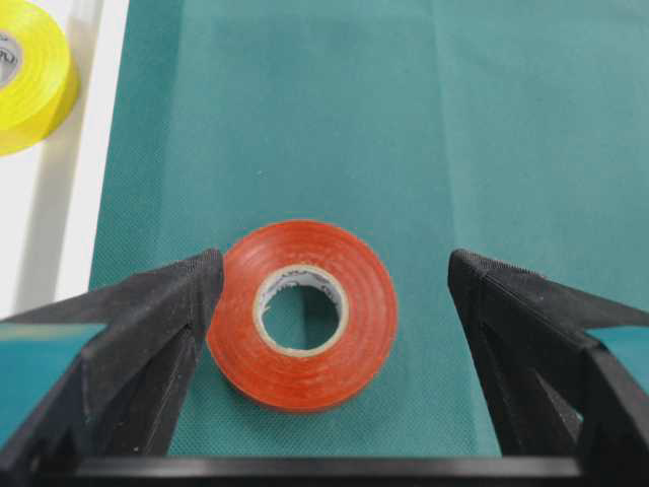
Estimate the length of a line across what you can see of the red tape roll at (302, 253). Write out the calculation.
Physical size ~ 7.2 cm
Opposite edges: (284, 411), (326, 224)
Size in pixels = sqrt((326 - 284)**2 + (411 - 224)**2) = 192 px
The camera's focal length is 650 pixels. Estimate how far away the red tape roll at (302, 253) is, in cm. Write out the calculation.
Distance = focal length * physical size / size in pixels = 650 * 7.2 / 192 = 24.4 cm
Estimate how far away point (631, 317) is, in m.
0.11
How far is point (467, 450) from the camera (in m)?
0.24
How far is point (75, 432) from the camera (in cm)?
9.2
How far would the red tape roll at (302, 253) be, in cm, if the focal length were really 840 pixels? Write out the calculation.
Distance = focal length * physical size / size in pixels = 840 * 7.2 / 192 = 31.5 cm
